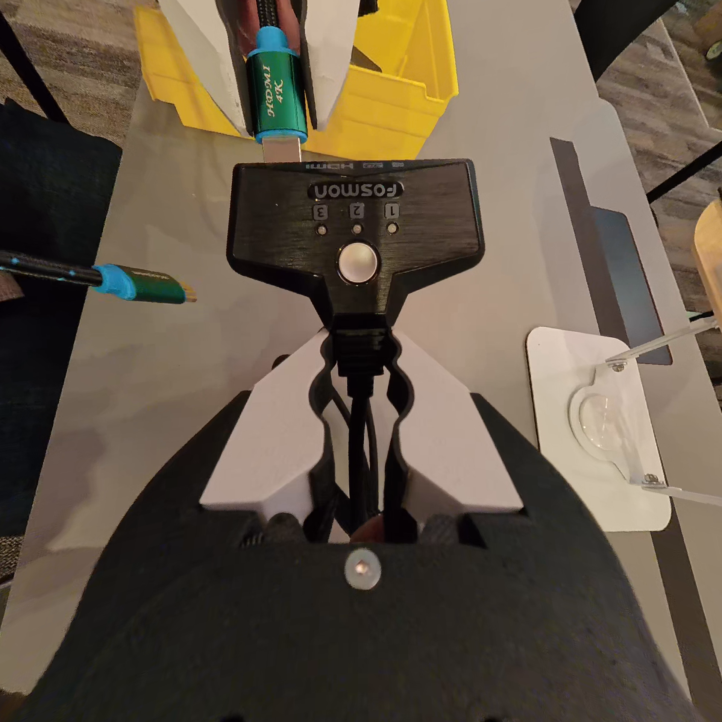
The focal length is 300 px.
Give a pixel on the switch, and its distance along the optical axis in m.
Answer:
[355,234], 0.113 m

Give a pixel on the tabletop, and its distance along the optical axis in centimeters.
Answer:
(508, 234), 41.3 centimeters

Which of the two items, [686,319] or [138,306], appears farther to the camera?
[686,319]

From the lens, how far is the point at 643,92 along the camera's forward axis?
208.6 cm

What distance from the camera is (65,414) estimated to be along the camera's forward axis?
0.236 meters

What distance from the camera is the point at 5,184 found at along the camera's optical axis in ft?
0.898

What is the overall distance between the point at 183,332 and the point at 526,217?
0.461 meters

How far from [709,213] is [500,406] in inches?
8.94

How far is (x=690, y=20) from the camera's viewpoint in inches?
104.23

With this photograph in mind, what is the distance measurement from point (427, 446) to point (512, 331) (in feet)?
1.121

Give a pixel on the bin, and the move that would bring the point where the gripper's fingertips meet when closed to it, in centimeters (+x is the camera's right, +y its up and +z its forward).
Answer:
[390,109], offset (3.1, 24.5, 16.0)

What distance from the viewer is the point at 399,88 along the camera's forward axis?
0.955 feet

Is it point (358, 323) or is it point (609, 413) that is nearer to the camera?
point (358, 323)

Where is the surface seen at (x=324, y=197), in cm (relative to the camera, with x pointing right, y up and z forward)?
(-1.3, 6.0, 11.2)

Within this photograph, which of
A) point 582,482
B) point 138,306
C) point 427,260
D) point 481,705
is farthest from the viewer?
point 582,482

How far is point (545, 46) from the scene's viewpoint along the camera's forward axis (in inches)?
22.92

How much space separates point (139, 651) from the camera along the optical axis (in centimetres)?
4.1

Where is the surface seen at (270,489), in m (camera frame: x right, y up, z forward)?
(-0.020, -0.028, 0.066)

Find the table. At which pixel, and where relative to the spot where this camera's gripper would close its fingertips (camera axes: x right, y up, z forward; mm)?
(508,195), offset (211, 223, 282)

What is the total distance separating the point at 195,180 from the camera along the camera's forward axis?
1.047ft

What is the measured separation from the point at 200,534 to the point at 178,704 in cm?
2.4
